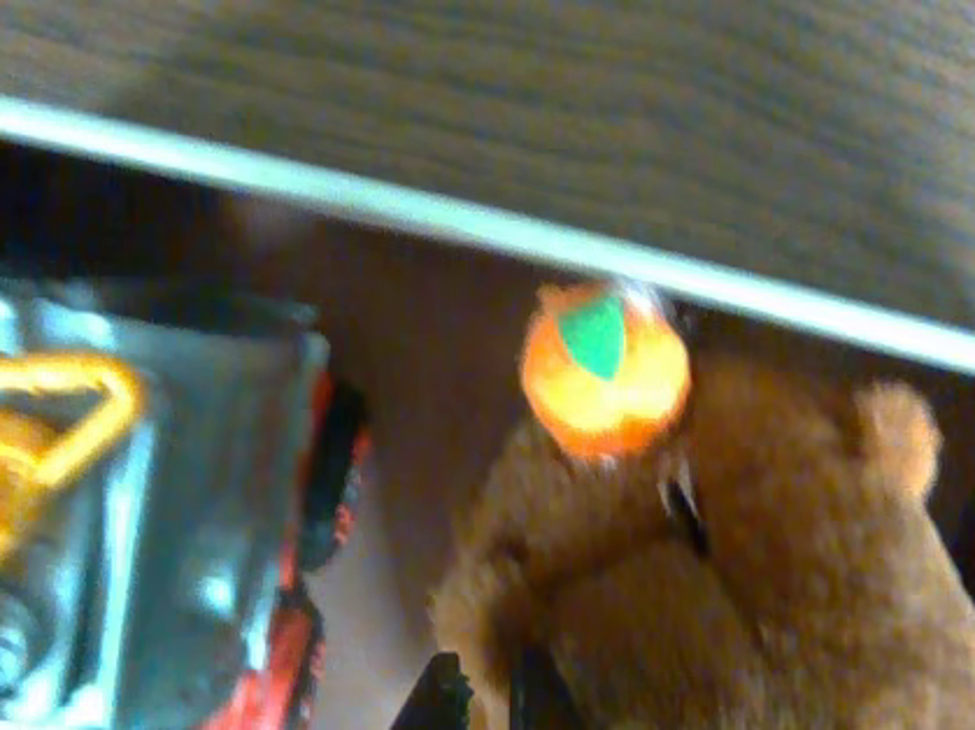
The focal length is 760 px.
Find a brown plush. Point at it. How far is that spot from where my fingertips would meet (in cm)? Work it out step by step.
Where the fingertips would meet: pixel (466, 692), depth ~ 9.5 cm
Brown plush: pixel (803, 698), depth ~ 8.8 cm
Forward = object depth - fingertip depth = 8.8 - 9.5 = -0.7 cm
Right of the fingertips ~ 3.9 cm
Down from the fingertips ~ -0.2 cm
Distance = sqrt(forward**2 + right**2 + down**2) = sqrt((-0.7)**2 + 3.9**2 + (-0.2)**2) = 4.0 cm
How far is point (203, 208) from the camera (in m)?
0.139
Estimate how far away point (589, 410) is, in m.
0.090
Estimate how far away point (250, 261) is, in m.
0.141
